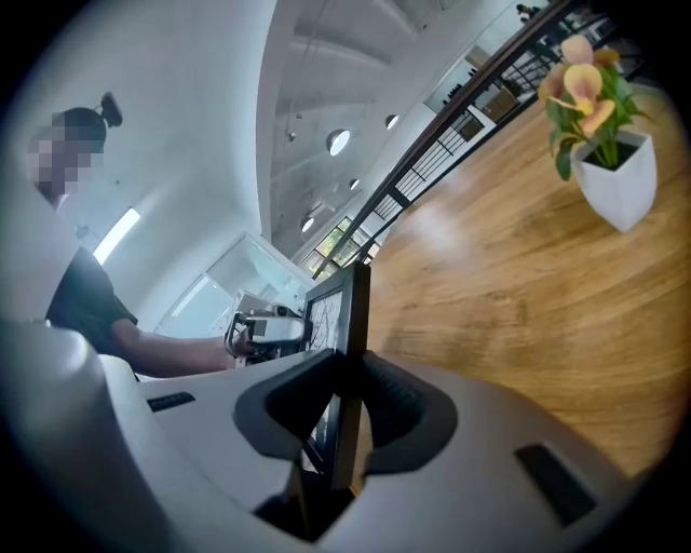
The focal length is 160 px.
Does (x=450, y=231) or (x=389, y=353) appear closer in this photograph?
(x=389, y=353)

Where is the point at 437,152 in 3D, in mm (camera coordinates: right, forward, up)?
(2789, 3972, 3707)

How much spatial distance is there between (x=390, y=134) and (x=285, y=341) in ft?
20.548

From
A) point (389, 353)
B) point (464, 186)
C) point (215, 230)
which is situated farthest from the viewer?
point (215, 230)

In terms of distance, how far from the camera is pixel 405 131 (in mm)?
3894

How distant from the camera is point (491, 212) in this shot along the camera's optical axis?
0.747ft

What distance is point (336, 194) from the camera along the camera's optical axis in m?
5.465

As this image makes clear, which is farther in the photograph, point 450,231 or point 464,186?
point 464,186

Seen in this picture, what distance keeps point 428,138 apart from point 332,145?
2260mm

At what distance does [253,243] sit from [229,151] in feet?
4.687

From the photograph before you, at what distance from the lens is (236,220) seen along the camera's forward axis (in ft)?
7.830

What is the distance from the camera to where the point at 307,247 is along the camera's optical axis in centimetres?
497.2

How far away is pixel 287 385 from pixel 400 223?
842 mm

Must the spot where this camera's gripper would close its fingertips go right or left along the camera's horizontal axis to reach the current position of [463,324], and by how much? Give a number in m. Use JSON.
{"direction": "right", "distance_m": 0.142}

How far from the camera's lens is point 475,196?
308 mm

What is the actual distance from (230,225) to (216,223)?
0.848ft

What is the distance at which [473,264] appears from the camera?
0.677 ft

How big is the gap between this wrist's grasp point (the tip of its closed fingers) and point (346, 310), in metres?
0.028

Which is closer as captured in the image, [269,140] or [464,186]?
[464,186]

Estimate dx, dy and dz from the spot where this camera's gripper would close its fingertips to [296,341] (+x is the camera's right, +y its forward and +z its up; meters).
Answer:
(-0.044, 0.046, -0.016)

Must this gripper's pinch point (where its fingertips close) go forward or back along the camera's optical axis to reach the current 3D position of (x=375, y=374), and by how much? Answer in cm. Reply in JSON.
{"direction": "back", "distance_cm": 2.1}

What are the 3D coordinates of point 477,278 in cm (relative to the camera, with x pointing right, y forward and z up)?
(17.4, 18.4, -0.7)

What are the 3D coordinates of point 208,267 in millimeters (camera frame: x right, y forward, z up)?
(-2089, 2032, 86)

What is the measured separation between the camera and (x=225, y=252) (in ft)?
7.155

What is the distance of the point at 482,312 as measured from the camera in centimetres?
14.9

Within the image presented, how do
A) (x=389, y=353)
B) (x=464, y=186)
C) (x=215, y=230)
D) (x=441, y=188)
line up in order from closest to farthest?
1. (x=389, y=353)
2. (x=464, y=186)
3. (x=441, y=188)
4. (x=215, y=230)

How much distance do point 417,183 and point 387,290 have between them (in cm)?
610.5
